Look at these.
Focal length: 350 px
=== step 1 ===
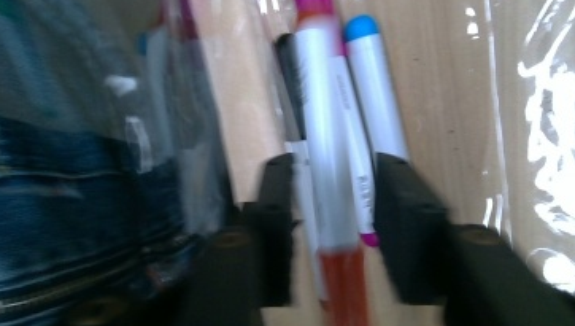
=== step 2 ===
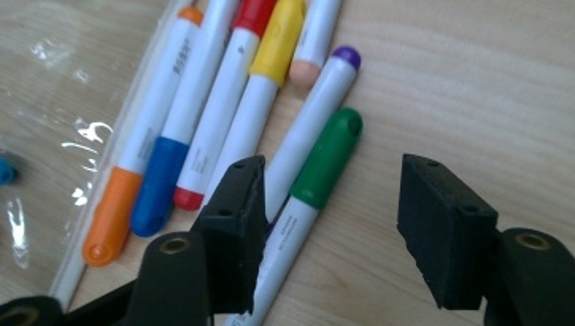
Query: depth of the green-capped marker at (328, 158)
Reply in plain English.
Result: The distance between the lens and the green-capped marker at (328, 158) is 6.0 inches.
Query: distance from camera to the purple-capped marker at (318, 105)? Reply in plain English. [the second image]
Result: The purple-capped marker at (318, 105) lies at roughly 6.2 inches from the camera.
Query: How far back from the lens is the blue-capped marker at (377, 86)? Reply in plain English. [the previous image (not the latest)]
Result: From the lens, the blue-capped marker at (377, 86) is about 5.6 inches away.
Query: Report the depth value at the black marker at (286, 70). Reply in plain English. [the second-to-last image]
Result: Measured from the camera, the black marker at (286, 70) is 6.0 inches away.
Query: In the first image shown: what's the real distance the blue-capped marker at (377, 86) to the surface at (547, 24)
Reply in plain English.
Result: As the crow flies, the blue-capped marker at (377, 86) to the surface at (547, 24) is 3.0 inches.
